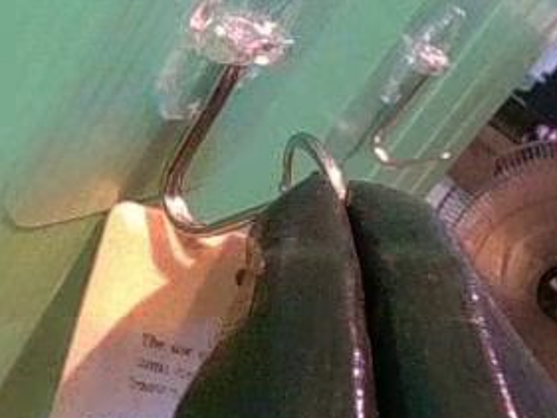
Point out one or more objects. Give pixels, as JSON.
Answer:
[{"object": "key ring", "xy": [312, 161]}]

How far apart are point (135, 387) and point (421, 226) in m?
0.040

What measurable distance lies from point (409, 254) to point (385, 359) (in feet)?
0.042

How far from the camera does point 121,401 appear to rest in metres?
0.098

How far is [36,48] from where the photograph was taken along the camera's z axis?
0.081 meters

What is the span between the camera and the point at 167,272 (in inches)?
4.20

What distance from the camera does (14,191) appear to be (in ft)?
0.313

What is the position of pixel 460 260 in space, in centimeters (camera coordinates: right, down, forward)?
(1.7, 0.5, 7.8)

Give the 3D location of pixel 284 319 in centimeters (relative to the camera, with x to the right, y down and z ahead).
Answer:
(0.0, 0.9, 6.8)

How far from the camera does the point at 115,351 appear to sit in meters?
0.099

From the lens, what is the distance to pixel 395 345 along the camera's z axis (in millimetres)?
69

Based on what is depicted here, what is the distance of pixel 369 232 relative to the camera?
0.270 feet

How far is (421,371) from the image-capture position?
0.217 ft

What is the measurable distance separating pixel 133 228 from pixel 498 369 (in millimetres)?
57

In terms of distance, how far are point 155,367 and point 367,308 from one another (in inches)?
1.41
